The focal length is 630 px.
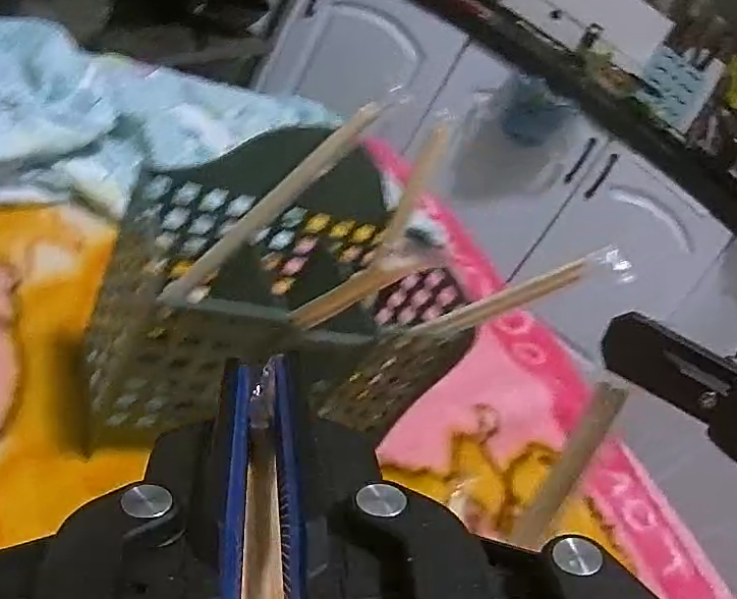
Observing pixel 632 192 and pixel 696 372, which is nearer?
pixel 696 372

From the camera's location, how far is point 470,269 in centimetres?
66.4

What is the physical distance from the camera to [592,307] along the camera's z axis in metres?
1.574

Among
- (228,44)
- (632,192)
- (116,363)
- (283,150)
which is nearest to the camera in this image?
(116,363)

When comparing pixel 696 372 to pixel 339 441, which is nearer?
pixel 339 441

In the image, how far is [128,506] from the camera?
0.075 metres

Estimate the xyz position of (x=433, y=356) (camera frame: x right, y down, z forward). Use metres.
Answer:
(0.034, 0.030, 0.328)

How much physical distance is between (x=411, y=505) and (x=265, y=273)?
0.687 feet

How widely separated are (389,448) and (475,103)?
121.0 centimetres

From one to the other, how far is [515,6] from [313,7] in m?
0.741

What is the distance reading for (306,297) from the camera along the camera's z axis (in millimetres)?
333

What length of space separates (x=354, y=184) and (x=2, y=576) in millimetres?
276

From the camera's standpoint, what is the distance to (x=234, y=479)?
85mm

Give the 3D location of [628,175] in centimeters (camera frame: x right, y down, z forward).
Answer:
(63.6, -27.7, 140.6)

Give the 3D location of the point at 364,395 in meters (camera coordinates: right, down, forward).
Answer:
(-0.001, 0.051, 0.332)

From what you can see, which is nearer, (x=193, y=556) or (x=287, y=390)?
(x=193, y=556)

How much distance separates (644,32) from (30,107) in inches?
74.27

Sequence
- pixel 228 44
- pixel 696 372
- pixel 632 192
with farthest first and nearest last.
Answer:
pixel 632 192, pixel 228 44, pixel 696 372

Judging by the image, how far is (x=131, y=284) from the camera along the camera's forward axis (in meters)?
0.246

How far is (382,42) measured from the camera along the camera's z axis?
1.442 m

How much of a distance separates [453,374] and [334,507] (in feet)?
1.377

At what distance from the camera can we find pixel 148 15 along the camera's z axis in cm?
117.9

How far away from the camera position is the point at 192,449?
0.304 feet
